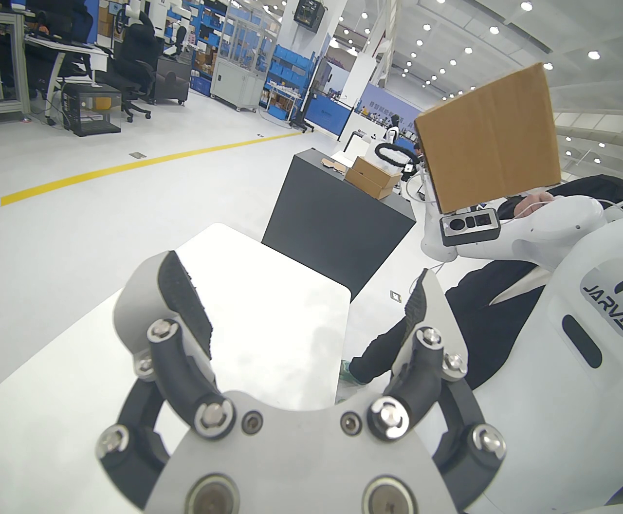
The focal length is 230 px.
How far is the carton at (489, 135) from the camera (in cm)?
15.8
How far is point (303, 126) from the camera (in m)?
5.87
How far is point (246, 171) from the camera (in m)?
2.95
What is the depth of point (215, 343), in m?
0.56
